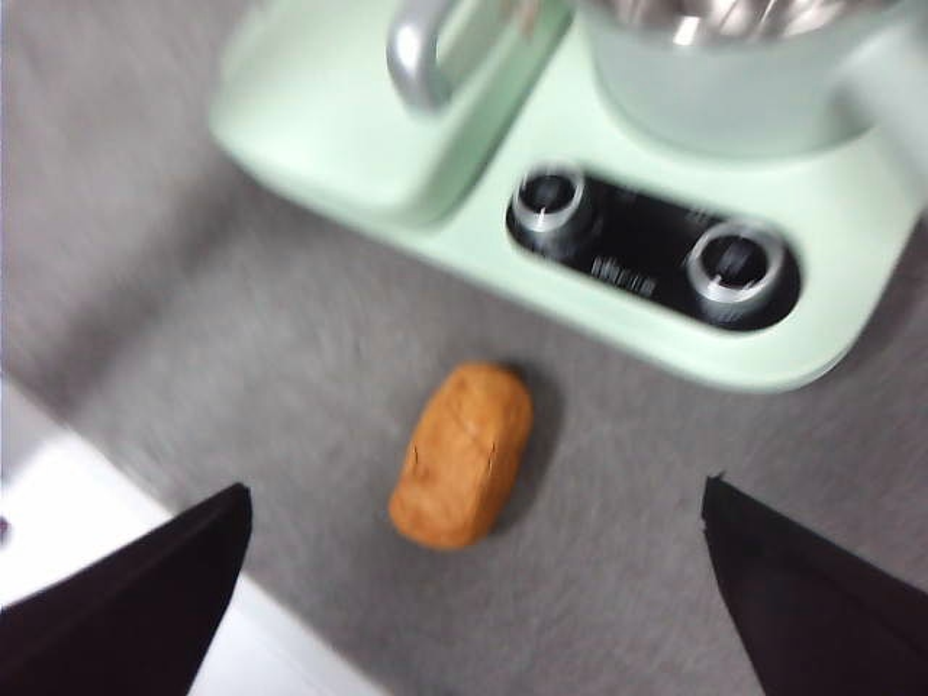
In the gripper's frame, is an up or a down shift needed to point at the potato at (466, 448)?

Down.

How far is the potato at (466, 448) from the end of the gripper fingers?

Around 0.177 m.

